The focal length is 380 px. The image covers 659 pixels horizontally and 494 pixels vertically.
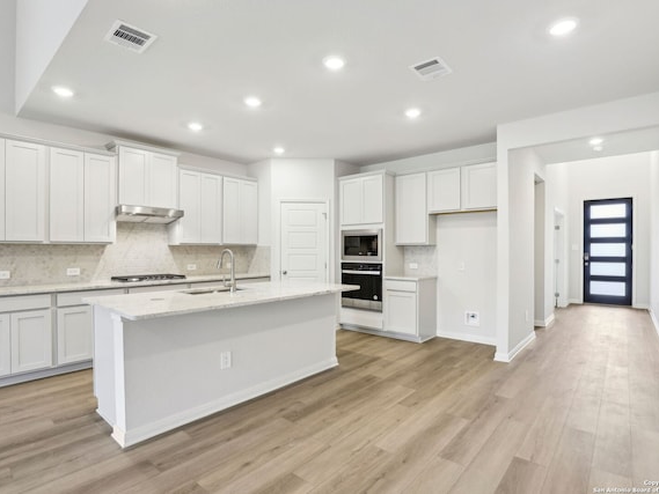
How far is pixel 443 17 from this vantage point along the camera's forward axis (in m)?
2.25

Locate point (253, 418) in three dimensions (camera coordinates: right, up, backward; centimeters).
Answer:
(-57, -128, -279)

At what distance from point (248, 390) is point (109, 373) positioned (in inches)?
41.5

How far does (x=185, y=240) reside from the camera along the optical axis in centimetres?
497

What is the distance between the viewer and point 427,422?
2.75 metres

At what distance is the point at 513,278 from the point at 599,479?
257 centimetres

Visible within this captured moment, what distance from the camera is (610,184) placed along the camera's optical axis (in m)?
8.20

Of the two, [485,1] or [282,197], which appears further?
[282,197]

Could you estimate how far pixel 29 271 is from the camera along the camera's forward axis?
3.88m

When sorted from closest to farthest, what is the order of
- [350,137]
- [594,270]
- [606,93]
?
[606,93]
[350,137]
[594,270]

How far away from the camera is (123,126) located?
4172 mm

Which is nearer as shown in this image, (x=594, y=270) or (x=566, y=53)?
(x=566, y=53)

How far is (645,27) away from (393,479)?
311cm

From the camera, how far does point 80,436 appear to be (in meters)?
2.50

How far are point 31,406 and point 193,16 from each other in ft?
10.4

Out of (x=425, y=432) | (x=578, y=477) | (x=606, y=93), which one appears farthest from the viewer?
(x=606, y=93)

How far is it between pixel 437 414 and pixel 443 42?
2.68 metres

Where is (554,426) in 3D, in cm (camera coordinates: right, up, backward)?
(160, -128, -271)

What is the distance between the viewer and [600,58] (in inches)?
108

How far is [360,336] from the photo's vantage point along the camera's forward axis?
5409 millimetres

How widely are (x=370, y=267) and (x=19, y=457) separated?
422 cm

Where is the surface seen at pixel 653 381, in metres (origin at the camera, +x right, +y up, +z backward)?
(3.06, -1.27, -3.61)
